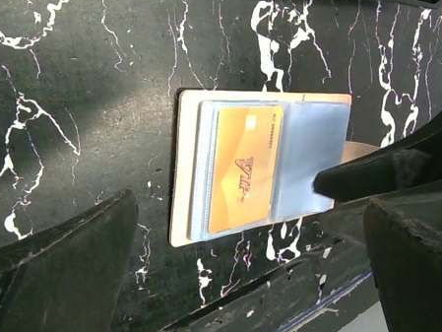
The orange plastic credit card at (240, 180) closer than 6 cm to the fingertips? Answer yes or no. No.
